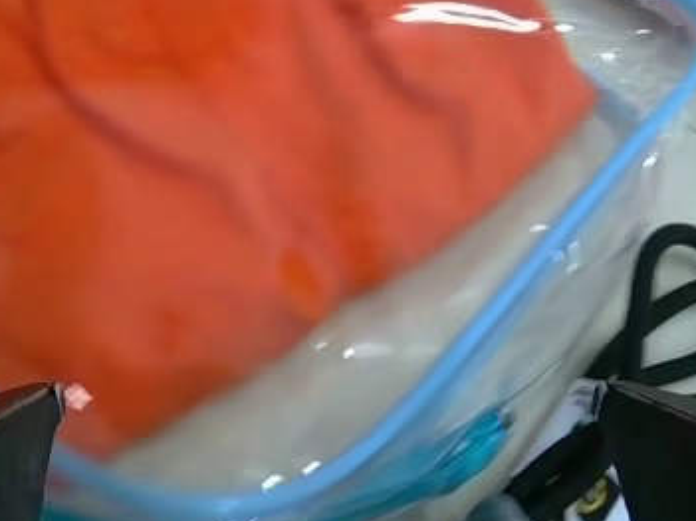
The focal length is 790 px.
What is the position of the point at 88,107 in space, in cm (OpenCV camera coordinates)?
(-5.0, -3.0, 15.1)

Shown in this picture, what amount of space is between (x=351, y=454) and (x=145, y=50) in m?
0.092

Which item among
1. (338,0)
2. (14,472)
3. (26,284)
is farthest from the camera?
(338,0)

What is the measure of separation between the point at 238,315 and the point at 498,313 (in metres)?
0.053

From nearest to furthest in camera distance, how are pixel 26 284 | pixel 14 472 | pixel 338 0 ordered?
pixel 14 472 → pixel 26 284 → pixel 338 0

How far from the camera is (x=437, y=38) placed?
7.31 inches

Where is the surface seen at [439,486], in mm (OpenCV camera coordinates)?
(17, 43, 148)

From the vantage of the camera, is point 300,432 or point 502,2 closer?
point 300,432

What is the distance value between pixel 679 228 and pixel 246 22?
11.9 cm

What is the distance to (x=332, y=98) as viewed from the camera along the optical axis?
17.1 centimetres

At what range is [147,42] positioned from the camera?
0.538 feet

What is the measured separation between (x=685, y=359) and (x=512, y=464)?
0.054 m

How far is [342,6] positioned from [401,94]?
0.083 ft

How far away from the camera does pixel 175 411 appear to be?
134mm

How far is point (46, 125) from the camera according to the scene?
147mm

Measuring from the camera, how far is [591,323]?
0.190m

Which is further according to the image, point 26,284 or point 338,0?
point 338,0

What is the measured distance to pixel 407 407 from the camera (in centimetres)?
14.0

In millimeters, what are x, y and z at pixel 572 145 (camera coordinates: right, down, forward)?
(56, -28, 207)

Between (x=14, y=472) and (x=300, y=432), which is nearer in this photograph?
(x=14, y=472)

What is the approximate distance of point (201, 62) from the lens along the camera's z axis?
165mm

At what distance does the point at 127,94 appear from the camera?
0.508ft

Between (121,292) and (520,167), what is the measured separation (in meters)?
0.098
